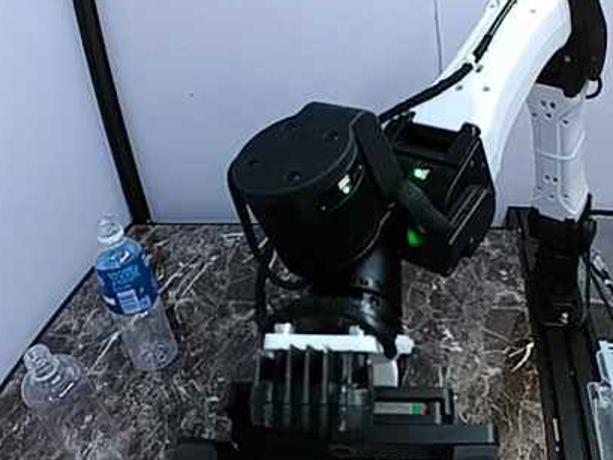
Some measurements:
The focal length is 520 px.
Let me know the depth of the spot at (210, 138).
It's roughly 93.9 cm from the lens.

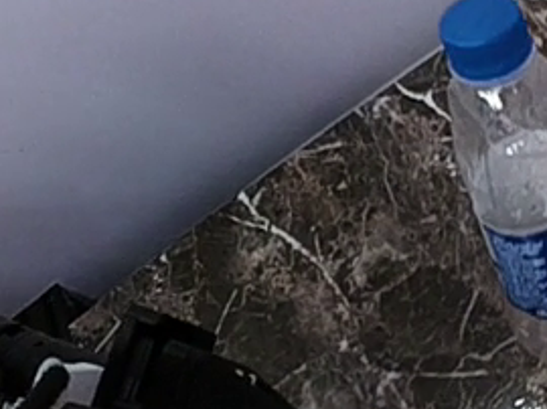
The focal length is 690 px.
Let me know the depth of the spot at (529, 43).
It's roughly 21.9 cm from the lens.

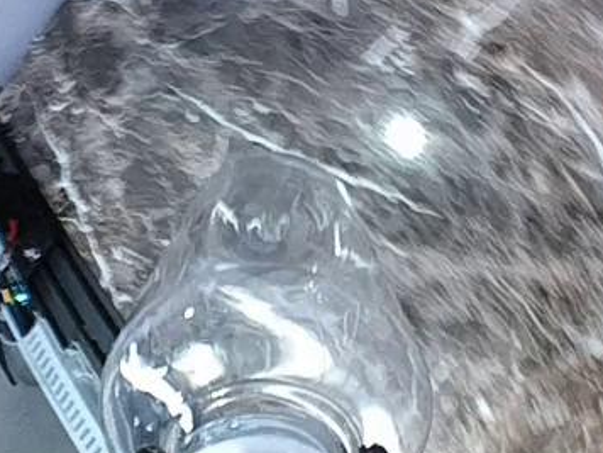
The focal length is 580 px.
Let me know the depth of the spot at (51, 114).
It's roughly 59.9 cm from the lens.

